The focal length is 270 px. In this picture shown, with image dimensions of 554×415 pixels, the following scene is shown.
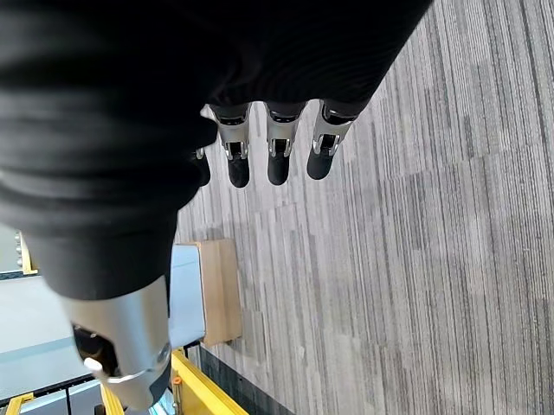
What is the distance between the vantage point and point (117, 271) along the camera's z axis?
2.25 inches

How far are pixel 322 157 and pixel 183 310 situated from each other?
1016 mm

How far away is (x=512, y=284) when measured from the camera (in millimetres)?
470

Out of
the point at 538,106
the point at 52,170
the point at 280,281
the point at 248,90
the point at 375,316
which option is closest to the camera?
the point at 52,170

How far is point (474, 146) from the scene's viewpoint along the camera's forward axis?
486 millimetres

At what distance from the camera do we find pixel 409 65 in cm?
54.6

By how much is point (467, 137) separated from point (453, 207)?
128 mm

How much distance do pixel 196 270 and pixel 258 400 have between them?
0.60 metres

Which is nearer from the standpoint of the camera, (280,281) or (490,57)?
(490,57)

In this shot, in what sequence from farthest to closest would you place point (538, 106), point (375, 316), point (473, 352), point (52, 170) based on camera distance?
point (375, 316)
point (473, 352)
point (538, 106)
point (52, 170)

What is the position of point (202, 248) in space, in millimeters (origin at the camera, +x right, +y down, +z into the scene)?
(-248, 112, 1095)

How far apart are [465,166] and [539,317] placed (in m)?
0.28

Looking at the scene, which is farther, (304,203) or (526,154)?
(304,203)

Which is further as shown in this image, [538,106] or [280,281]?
[280,281]

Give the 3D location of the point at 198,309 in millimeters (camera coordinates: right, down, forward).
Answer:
(-256, 347, 1074)

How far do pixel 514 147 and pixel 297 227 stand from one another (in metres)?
0.53

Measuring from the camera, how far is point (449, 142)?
51.3cm

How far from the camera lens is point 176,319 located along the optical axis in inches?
40.28

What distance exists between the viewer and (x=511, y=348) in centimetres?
47.9

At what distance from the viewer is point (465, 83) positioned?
482mm

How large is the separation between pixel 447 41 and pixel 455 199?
286 mm

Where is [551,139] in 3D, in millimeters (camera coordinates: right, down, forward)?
(439, -124, 410)

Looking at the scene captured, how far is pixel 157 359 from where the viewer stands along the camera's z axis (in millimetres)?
74
